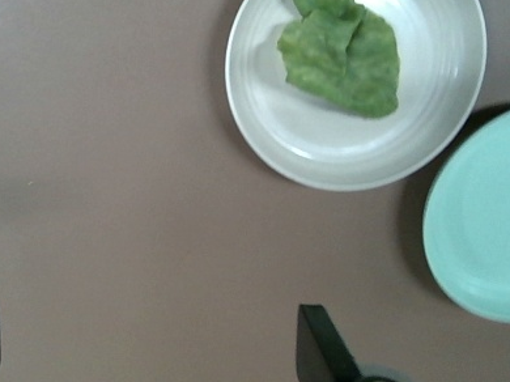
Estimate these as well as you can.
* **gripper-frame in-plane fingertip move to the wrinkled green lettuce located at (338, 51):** 13cm right / 11cm up.
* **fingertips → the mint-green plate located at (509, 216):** 40cm.
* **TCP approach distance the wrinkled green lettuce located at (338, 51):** 22cm.
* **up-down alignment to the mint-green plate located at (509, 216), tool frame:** 3cm down.
